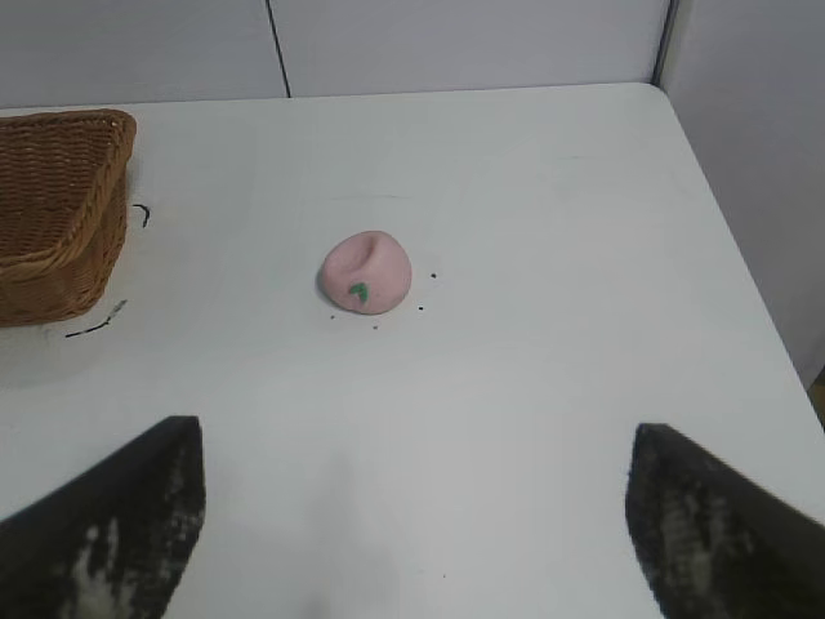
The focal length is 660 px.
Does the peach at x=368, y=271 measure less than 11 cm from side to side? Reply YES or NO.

YES

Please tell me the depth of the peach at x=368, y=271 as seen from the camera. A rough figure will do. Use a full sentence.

The depth of the peach at x=368, y=271 is 46 cm.

